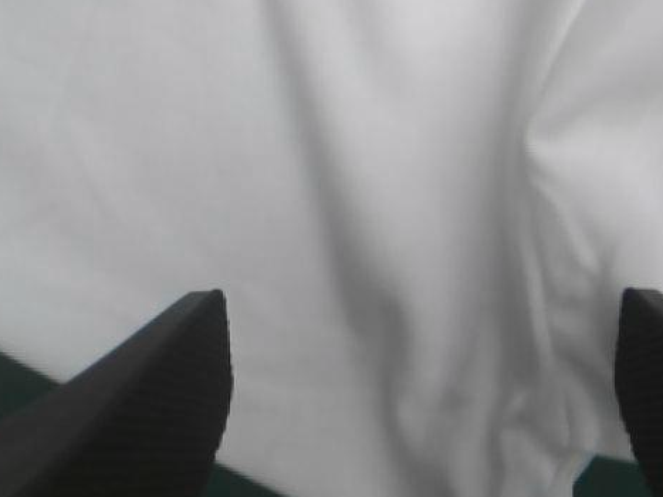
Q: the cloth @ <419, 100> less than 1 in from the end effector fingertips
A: no
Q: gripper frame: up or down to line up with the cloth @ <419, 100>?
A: up
